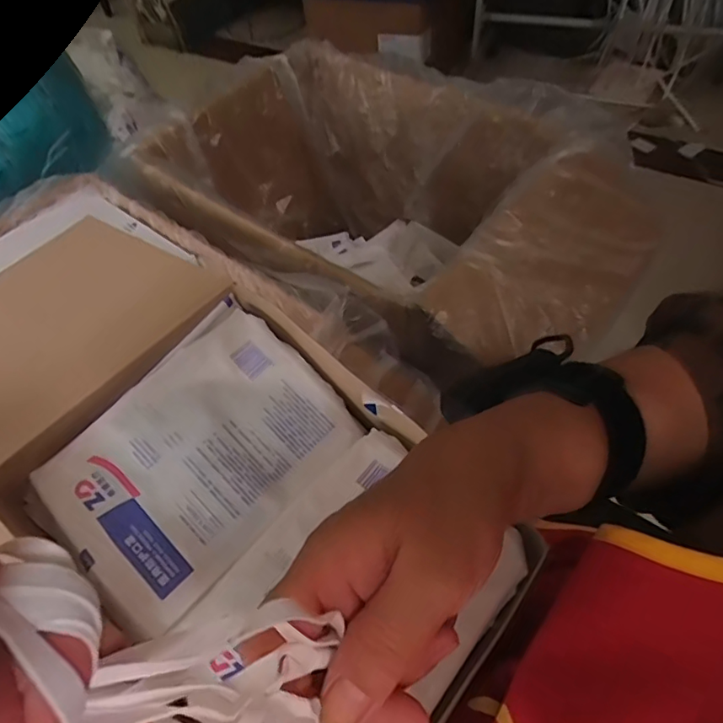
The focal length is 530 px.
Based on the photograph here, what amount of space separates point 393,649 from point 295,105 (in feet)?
3.544

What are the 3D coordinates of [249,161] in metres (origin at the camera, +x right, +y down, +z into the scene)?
(-0.218, -0.387, 1.021)

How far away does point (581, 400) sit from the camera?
9.83 inches

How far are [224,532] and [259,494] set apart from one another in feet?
0.097

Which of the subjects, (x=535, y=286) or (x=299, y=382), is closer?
(x=299, y=382)

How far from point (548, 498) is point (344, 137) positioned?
3.393 feet

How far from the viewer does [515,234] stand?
67.8 cm

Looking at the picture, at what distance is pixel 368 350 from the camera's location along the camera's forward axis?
580mm

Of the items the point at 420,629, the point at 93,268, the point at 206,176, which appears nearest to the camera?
the point at 420,629

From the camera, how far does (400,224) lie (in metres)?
1.224

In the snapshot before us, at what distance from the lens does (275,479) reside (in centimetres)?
33.6

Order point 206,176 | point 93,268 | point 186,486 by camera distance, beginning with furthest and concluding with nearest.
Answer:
point 206,176 → point 93,268 → point 186,486

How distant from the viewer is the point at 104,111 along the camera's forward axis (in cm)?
140.3

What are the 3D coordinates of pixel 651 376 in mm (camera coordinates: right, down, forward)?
(142, 7, 257)

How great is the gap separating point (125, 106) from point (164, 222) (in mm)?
932

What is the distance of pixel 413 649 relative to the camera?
17.6 cm

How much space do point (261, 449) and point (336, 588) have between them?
16.8 cm

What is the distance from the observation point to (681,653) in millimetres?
186

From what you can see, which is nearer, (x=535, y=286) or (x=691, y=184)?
(x=535, y=286)

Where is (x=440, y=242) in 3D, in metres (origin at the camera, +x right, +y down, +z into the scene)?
(0.163, -0.247, 1.095)

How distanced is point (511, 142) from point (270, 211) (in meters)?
0.514

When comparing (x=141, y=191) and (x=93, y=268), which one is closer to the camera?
(x=93, y=268)

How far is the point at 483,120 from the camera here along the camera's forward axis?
2.924 feet
